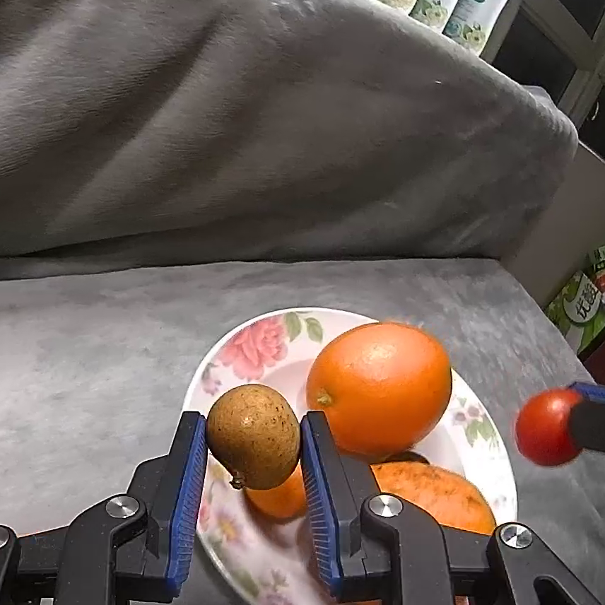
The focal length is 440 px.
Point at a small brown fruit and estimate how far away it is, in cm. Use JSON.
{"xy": [252, 425], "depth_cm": 11.0}
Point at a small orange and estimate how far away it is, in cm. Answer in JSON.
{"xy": [377, 380], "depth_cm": 17.9}
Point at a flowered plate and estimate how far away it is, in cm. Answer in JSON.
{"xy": [263, 559], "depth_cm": 14.8}
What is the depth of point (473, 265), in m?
0.421
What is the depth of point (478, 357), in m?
0.313
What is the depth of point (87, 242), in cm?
24.6
